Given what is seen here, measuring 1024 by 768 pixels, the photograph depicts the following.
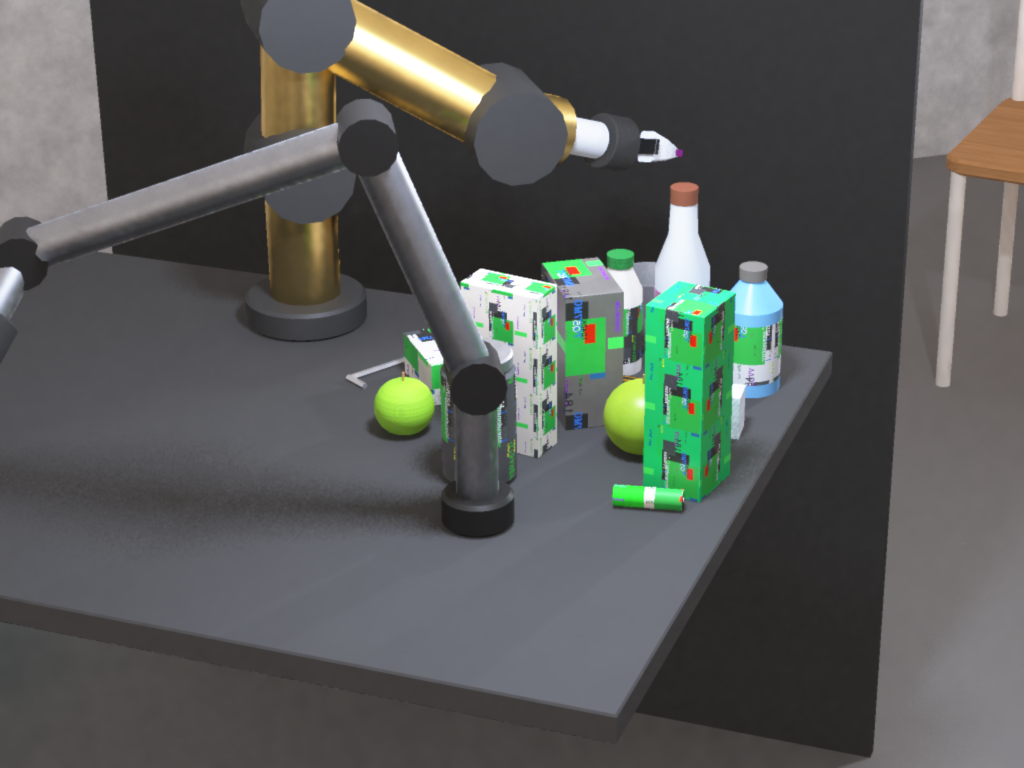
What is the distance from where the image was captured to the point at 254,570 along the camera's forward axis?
2.190 meters

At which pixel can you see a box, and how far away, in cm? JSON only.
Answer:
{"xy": [586, 339], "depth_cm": 241.7}

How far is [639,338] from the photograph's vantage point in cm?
257.3

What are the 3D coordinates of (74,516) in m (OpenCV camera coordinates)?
(-0.438, 0.133, 2.292)

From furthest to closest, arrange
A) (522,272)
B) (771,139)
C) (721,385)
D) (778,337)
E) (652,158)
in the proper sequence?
(522,272)
(771,139)
(652,158)
(778,337)
(721,385)

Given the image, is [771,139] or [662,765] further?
[662,765]

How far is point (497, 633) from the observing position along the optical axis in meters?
2.081

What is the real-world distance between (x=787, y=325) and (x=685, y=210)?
2.011 ft

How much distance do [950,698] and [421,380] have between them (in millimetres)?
1242

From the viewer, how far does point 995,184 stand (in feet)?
17.713

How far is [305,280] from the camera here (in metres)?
2.671

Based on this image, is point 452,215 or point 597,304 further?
point 452,215

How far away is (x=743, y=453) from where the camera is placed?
240.3 centimetres

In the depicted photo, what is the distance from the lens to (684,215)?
246.6 cm

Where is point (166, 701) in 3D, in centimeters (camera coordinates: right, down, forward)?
(-51.6, 47.4, 342.1)

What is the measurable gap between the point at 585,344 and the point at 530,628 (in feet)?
1.404

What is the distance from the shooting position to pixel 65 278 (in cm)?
286.0

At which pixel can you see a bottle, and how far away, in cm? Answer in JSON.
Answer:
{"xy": [757, 332], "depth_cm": 249.1}

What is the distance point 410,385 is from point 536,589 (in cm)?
35.9
